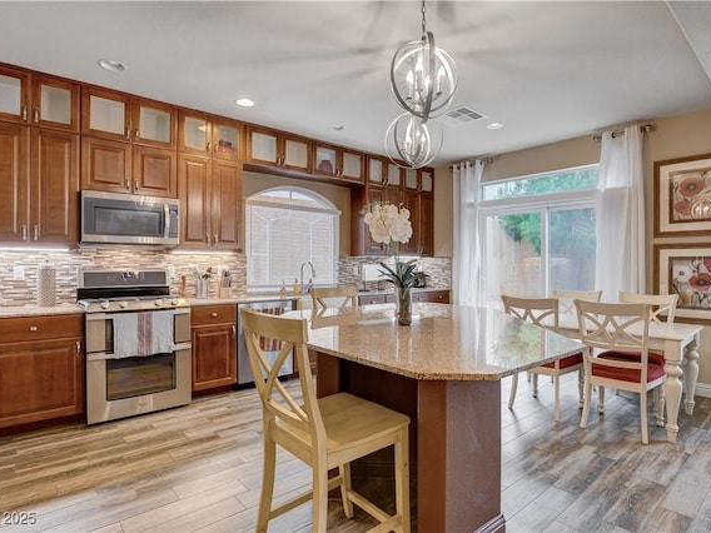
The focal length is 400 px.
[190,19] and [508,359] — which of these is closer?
[508,359]

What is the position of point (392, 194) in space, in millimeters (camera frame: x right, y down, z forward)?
(524, -1008, 5605)

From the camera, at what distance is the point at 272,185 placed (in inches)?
188

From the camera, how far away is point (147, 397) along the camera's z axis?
3.36 m

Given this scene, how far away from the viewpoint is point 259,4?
7.51 feet

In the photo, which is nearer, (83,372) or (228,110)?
(83,372)

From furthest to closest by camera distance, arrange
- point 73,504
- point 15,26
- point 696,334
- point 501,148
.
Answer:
point 501,148
point 696,334
point 15,26
point 73,504

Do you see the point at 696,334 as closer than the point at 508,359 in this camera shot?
No

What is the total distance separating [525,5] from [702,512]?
2.82 meters

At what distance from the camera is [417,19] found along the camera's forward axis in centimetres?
237

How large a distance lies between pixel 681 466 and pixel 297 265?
4001mm

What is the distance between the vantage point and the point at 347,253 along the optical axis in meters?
5.51

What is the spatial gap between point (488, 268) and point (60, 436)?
5004 mm

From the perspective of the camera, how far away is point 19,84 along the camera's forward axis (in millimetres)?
3081

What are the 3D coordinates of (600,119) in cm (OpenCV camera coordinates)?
(251, -150, 404)

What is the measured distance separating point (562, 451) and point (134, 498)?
2.59 meters

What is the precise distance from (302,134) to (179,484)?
3.57 metres

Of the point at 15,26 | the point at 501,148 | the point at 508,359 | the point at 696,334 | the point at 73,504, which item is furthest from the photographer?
the point at 501,148

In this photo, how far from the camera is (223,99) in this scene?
142 inches

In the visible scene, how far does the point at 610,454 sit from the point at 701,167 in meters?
2.99

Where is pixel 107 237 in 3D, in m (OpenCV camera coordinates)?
(-2.06, -0.24, 3.39)

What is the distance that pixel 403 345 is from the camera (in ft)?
5.32

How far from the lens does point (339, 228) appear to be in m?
5.44
